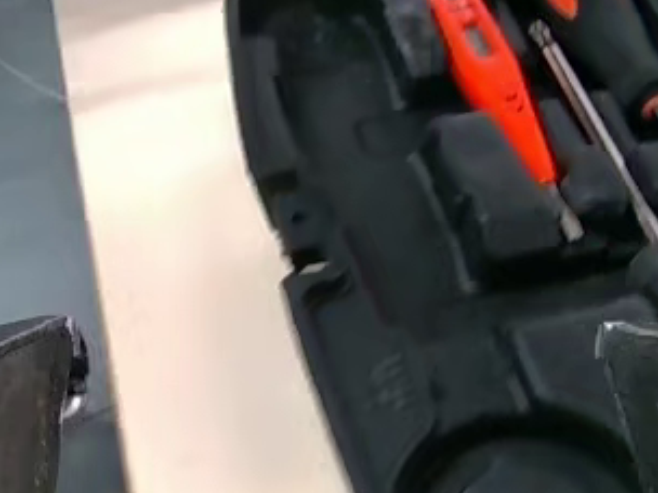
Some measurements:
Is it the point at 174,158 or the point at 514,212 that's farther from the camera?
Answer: The point at 174,158
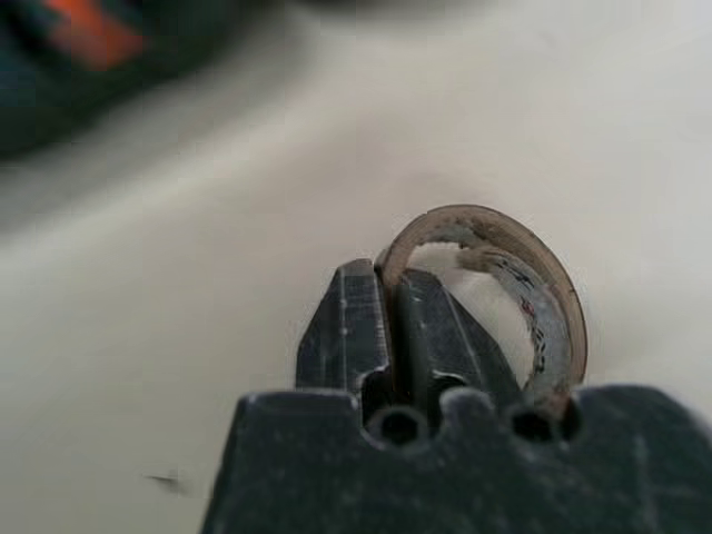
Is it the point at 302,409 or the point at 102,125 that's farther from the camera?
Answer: The point at 102,125
